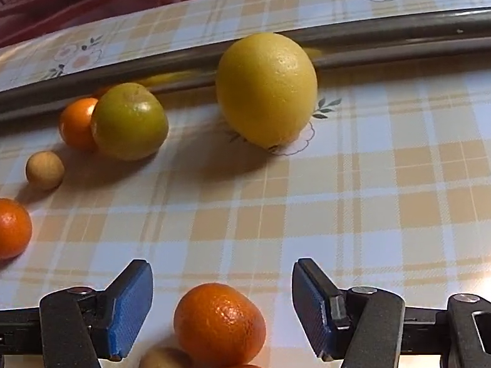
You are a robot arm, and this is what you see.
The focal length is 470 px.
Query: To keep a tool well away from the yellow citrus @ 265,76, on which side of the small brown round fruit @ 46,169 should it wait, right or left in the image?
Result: left
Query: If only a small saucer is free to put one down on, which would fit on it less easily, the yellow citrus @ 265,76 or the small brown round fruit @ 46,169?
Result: the yellow citrus
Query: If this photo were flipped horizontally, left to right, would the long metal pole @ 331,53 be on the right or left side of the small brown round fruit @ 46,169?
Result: left
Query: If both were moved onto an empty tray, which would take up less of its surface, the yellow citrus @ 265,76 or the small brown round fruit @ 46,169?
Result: the small brown round fruit
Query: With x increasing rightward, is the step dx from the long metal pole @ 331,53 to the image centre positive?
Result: no
